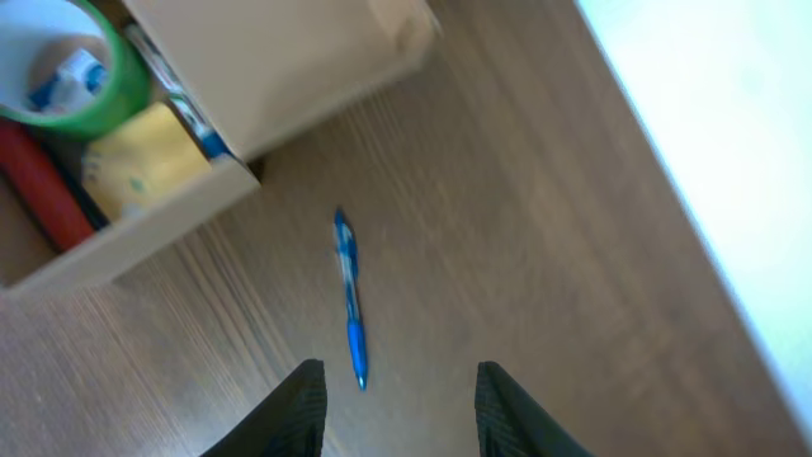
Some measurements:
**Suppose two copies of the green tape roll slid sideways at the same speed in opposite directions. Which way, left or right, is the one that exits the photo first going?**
left

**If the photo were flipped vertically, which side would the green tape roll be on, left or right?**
left

